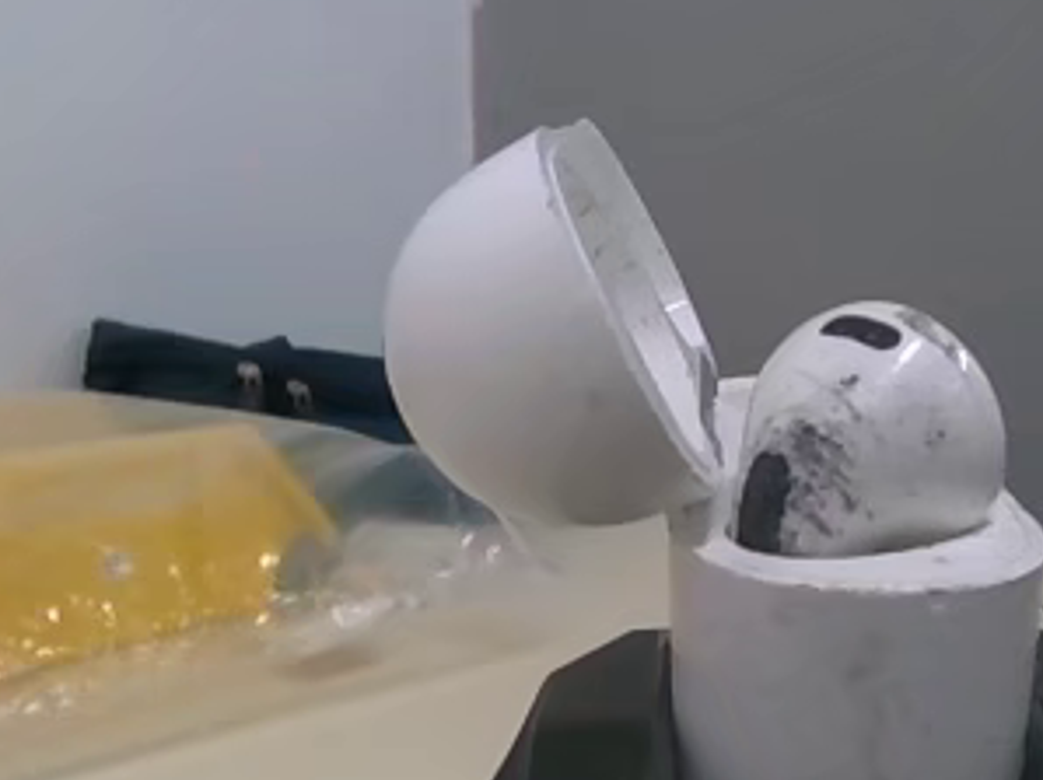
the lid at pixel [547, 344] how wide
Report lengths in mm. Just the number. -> 17
